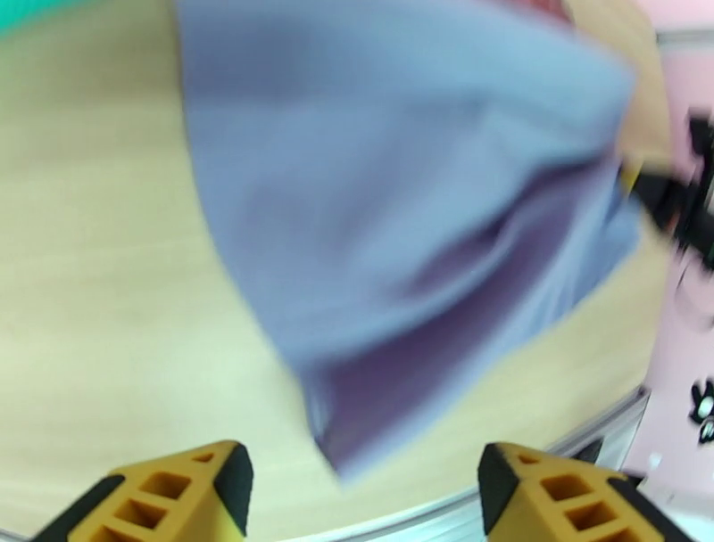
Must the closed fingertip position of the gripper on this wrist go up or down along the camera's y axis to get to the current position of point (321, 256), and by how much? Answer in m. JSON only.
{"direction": "up", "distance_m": 0.063}

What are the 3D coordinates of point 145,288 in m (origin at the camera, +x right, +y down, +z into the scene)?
(-0.132, 0.005, 0.203)

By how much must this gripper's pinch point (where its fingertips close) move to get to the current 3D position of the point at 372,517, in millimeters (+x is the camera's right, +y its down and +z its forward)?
(9, 188, 226)

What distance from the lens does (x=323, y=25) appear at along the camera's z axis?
19.2 cm

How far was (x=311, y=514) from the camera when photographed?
11.31 inches

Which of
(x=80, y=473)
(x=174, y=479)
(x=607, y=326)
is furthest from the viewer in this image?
(x=607, y=326)

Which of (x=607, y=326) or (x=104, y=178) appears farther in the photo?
(x=607, y=326)

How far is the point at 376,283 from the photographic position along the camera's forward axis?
0.258m

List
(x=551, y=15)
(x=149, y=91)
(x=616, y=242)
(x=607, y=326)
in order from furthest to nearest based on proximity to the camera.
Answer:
(x=607, y=326) > (x=616, y=242) > (x=551, y=15) > (x=149, y=91)

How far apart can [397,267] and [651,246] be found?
0.449 meters

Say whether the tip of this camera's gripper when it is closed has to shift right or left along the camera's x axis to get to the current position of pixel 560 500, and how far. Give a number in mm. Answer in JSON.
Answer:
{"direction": "right", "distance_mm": 45}

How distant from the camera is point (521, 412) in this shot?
0.364m

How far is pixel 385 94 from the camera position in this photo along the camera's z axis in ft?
0.756

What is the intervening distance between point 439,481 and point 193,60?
16.55 inches

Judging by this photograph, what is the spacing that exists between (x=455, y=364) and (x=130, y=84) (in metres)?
0.292

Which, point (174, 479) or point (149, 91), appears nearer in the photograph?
point (174, 479)

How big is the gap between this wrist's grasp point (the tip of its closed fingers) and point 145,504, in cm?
5.8

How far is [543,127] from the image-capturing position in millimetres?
273

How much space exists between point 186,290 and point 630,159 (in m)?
0.513

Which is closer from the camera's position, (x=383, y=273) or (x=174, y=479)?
(x=174, y=479)

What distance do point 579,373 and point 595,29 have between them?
44.2cm

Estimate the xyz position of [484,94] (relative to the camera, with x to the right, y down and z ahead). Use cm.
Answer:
(9.4, -14.0, 24.9)

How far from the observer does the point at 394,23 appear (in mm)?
199

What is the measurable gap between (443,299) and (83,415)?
0.930 feet

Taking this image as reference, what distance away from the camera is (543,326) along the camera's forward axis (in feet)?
1.122

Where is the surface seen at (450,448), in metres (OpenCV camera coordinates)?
(0.087, 0.165, 0.331)

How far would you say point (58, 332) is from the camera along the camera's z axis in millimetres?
181
